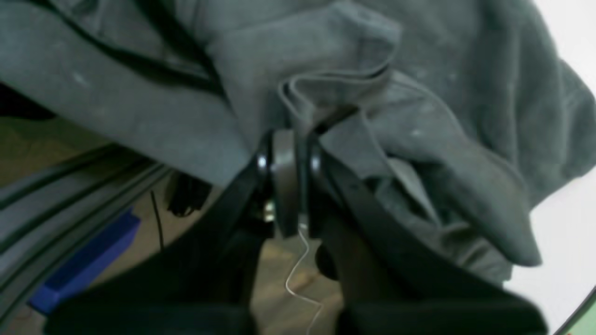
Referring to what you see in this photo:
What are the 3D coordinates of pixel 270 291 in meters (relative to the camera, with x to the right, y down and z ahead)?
(-0.127, 0.563, 1.155)

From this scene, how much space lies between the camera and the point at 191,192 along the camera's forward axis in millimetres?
904

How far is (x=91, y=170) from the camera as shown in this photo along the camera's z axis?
26.9cm

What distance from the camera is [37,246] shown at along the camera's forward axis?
0.201 metres

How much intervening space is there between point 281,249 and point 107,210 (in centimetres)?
87.9

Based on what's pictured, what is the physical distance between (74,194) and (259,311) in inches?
45.30

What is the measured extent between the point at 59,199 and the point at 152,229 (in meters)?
0.882

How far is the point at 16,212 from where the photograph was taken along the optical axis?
0.678 ft

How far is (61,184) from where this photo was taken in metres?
0.241

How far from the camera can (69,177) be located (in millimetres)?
250

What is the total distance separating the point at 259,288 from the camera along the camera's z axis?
114.4 cm

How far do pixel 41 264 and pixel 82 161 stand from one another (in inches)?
4.27

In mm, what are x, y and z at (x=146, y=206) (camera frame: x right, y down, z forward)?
(-575, 148, 964)

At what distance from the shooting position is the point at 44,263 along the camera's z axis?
0.687ft

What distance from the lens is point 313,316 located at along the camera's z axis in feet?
4.007

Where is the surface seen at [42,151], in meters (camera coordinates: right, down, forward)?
(-0.877, -0.056, 0.860)
